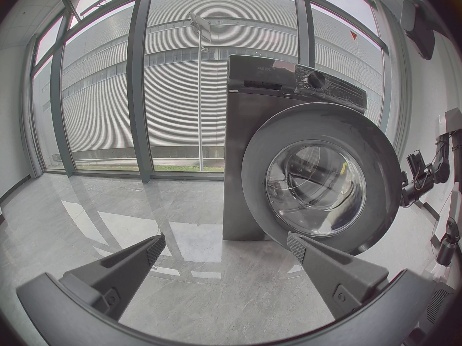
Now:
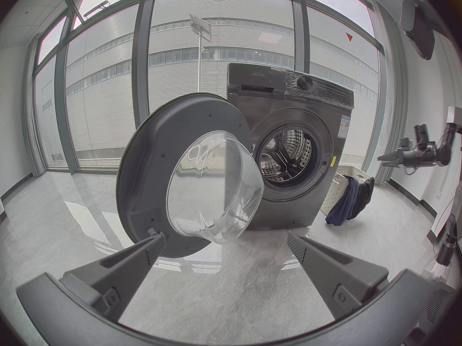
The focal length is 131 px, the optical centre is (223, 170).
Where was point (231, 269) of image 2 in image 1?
[231, 284]
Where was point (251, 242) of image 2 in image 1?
[253, 253]
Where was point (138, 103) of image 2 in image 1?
[133, 104]
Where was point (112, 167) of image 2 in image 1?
[109, 169]
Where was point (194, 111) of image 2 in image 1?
moved
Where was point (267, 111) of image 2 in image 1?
[274, 111]
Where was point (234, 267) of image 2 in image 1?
[235, 282]
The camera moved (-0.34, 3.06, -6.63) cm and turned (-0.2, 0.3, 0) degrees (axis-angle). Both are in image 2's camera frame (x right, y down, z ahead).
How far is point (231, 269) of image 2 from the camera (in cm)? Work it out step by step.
Same point in image 1: (231, 284)
Lens distortion: too large to triangulate
Estimated depth: about 53.4 cm
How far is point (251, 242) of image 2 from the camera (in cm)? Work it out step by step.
Same point in image 1: (253, 253)
Lens distortion: too large to triangulate
Estimated depth: about 67.9 cm
